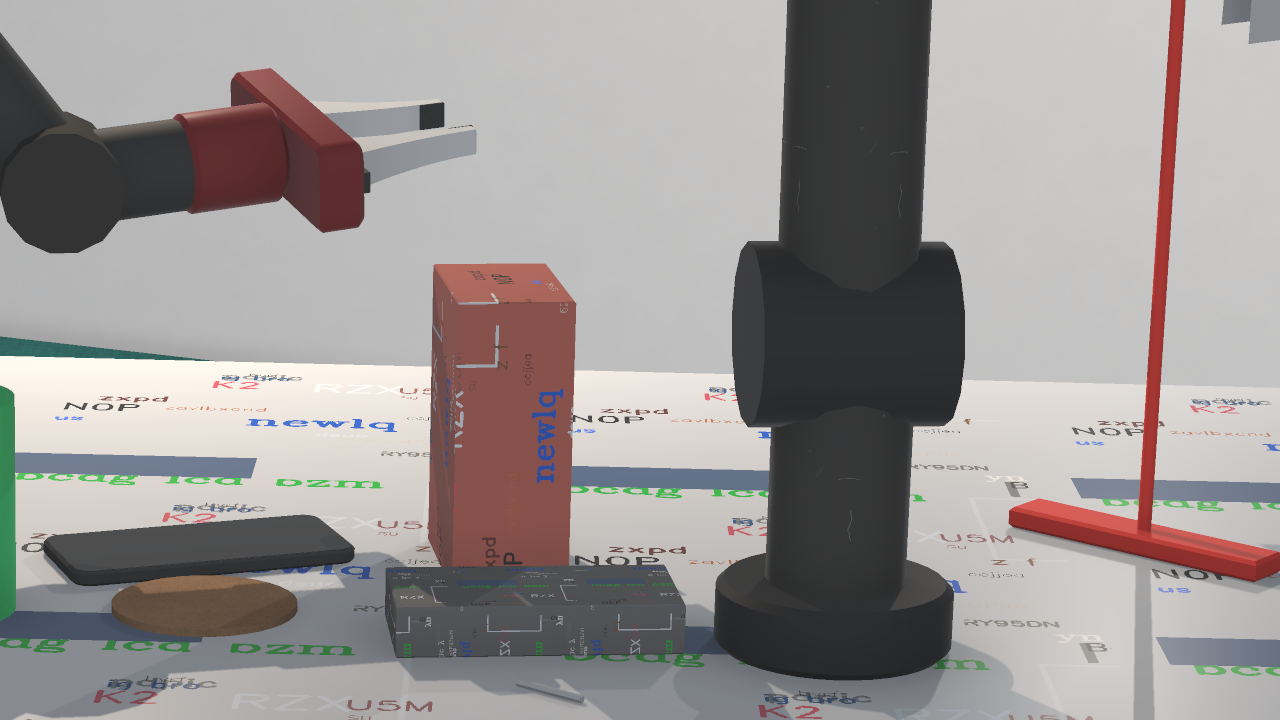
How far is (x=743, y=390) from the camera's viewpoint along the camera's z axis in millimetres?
1838

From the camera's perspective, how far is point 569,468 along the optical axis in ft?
6.353

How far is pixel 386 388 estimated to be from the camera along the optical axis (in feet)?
7.800

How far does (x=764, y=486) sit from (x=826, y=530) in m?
0.350

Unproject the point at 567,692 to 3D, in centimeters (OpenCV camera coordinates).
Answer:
(-3.5, 16.0, 177.2)

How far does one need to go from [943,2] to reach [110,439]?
2.608m

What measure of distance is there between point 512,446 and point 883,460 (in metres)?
0.218

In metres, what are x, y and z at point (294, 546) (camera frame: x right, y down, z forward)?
(-0.187, 0.101, 1.985)

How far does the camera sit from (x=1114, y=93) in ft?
15.217

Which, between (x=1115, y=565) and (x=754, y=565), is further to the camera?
(x=1115, y=565)

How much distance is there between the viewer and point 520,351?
191.7cm

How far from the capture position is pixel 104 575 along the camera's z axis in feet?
6.332

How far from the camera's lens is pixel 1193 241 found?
15.236 ft

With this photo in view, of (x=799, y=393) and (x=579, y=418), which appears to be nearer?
(x=799, y=393)

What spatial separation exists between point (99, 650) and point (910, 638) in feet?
1.319

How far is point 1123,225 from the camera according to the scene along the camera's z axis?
466.9 centimetres

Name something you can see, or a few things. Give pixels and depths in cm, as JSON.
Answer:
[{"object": "phone", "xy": [197, 549], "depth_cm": 197.4}]

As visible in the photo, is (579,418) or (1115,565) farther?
(579,418)
